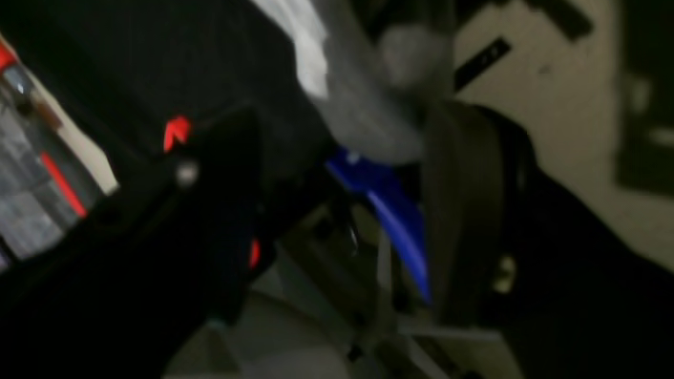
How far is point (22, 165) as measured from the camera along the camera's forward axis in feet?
1.611

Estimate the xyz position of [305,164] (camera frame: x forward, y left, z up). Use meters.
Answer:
(0.209, 0.013, 0.010)

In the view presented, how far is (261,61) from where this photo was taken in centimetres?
19.1

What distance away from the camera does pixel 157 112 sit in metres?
0.278

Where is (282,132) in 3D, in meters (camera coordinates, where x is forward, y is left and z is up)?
(0.206, 0.022, 0.023)

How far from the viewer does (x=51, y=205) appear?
1.597 ft

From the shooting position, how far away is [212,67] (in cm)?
21.3

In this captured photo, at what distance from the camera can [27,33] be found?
1.122 feet

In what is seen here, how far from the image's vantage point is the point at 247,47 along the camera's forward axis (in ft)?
0.623

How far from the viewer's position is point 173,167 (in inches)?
3.33

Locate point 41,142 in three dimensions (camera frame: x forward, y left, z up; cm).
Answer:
(44.3, 24.8, 4.0)

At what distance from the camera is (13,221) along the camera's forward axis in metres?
0.497
